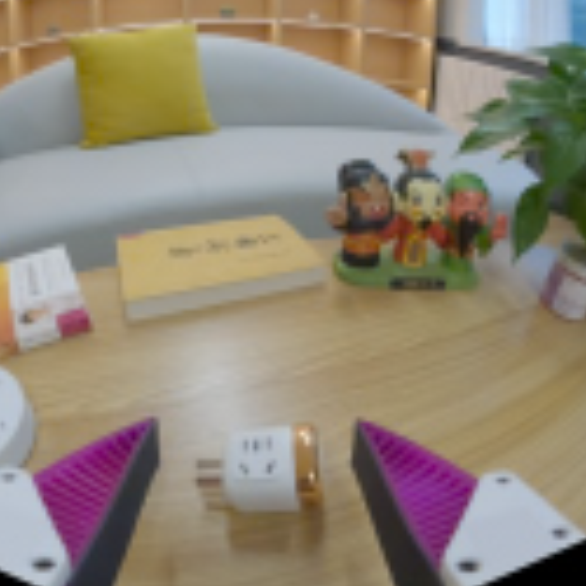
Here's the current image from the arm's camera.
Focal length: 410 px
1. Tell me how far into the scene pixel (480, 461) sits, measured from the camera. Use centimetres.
25.5 cm
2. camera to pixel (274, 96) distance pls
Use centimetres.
121.0 cm
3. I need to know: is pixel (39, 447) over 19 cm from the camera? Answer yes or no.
yes
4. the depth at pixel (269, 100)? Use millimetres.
1209 mm
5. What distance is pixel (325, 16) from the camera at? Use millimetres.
2358 mm
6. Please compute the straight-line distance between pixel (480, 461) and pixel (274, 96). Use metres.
1.230 m
